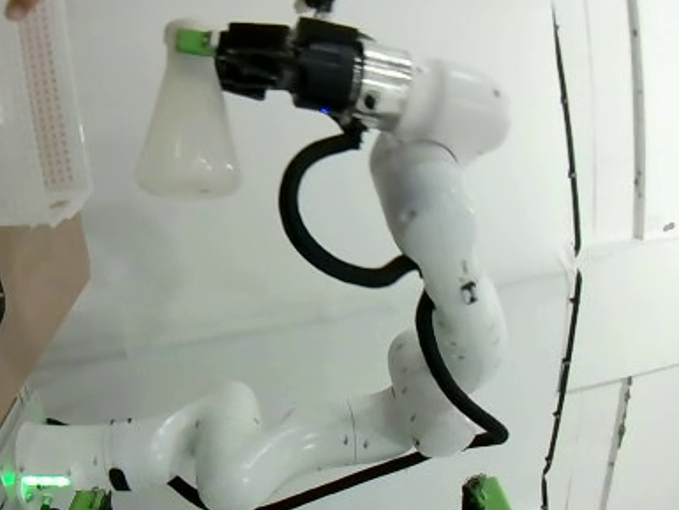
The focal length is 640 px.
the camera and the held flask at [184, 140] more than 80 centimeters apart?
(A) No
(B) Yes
A

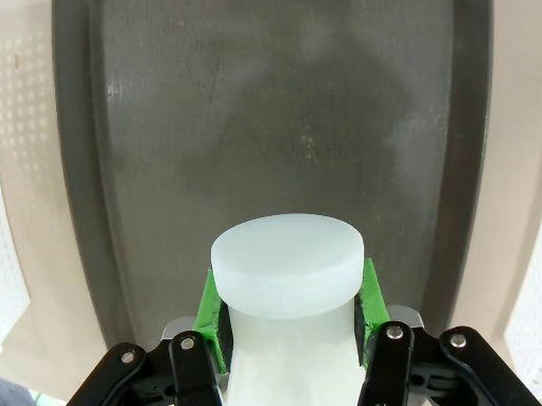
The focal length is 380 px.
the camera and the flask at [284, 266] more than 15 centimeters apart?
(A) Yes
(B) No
B

